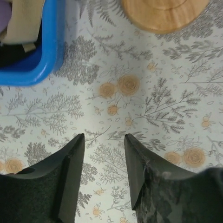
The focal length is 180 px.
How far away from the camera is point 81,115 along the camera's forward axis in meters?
0.350

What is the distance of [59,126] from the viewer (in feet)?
1.164

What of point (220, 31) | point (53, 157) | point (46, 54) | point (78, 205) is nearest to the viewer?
point (53, 157)

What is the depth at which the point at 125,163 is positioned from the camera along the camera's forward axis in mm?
351

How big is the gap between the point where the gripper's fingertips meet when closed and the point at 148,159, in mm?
63

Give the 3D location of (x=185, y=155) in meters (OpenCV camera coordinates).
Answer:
(0.138, 0.083, 0.342)

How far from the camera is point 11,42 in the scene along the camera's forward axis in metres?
0.252

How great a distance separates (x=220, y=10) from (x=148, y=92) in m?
0.185

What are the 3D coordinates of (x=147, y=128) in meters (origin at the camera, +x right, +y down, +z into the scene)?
(0.066, 0.033, 0.343)

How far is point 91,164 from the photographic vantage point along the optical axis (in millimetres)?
356

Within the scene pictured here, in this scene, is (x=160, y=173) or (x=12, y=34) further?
(x=12, y=34)

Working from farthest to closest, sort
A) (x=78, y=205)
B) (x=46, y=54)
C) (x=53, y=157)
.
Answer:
1. (x=78, y=205)
2. (x=46, y=54)
3. (x=53, y=157)

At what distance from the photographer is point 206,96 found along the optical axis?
33.1cm

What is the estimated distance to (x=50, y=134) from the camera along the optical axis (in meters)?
0.358

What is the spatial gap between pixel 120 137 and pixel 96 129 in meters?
0.049

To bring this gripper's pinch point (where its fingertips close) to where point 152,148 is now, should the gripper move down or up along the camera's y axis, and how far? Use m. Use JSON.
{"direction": "down", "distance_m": 0.050}

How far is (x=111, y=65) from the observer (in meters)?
0.339

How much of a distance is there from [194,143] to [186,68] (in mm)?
137

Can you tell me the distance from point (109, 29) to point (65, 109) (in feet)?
0.558

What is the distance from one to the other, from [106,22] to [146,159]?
307mm

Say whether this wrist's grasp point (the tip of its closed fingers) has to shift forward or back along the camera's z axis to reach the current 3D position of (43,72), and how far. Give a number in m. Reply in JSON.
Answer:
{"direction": "forward", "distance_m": 0.071}

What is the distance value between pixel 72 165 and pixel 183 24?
0.305 meters

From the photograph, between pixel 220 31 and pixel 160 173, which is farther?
pixel 220 31

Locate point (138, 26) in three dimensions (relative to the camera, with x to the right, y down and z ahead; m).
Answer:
(0.048, -0.150, 0.323)

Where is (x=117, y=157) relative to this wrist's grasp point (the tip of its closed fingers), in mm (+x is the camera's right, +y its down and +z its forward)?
(17, 69, 203)

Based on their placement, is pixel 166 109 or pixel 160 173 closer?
pixel 160 173

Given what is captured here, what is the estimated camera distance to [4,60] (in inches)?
12.56
